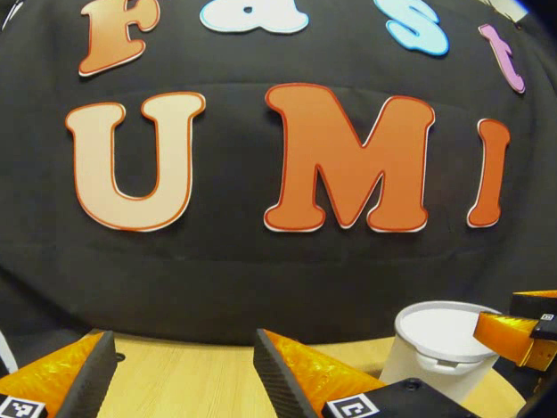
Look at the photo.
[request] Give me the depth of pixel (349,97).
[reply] Around 20 inches
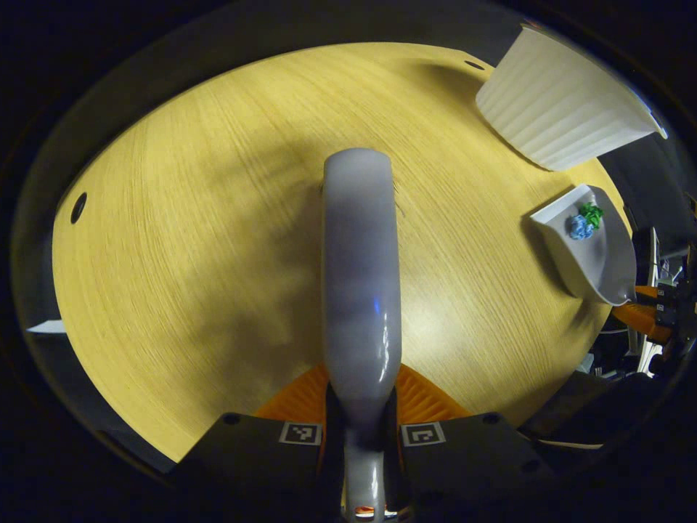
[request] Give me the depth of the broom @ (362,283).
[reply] Around 4 inches
